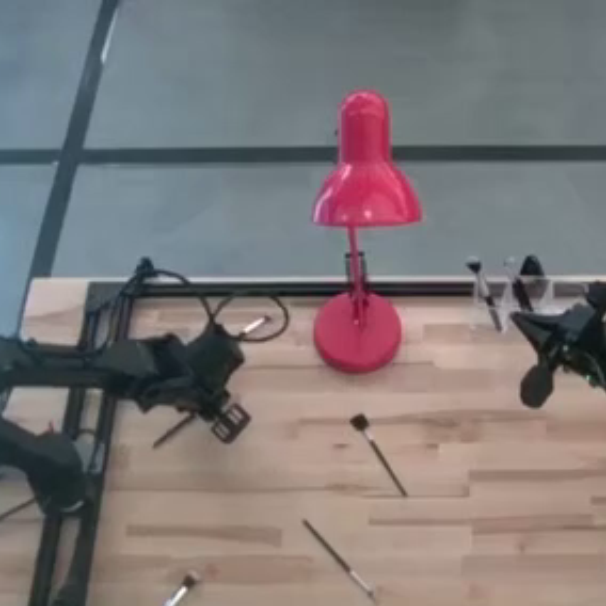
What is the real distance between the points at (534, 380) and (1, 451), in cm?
66.3
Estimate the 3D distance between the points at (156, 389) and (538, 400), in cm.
49.4
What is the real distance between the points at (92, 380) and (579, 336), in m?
0.59
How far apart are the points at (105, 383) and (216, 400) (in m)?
0.24
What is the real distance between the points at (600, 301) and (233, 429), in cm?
54.9
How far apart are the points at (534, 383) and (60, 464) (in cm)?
63.0
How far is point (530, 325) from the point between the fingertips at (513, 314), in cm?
3.5
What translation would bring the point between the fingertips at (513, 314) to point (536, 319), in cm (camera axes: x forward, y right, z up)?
-2.3, 2.7, -0.8
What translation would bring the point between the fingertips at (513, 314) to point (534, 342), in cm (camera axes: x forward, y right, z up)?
-1.4, 2.6, -4.0
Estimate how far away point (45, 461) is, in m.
0.89
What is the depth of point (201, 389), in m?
0.98
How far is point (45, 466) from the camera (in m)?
0.89
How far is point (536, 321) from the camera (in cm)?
93.1
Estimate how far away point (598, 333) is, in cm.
85.9
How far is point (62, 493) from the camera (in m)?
0.94
